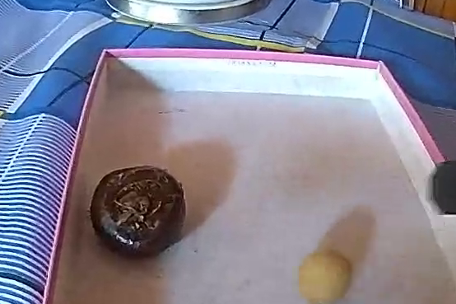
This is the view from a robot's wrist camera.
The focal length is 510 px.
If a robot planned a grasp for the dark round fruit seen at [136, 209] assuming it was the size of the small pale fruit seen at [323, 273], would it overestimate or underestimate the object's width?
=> underestimate
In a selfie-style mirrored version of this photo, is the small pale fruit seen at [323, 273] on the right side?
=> no
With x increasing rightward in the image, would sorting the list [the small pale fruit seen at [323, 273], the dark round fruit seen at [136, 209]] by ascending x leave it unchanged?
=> no
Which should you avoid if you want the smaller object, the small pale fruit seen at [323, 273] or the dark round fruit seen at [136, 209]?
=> the dark round fruit
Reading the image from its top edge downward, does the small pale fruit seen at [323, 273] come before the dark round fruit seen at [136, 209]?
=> no
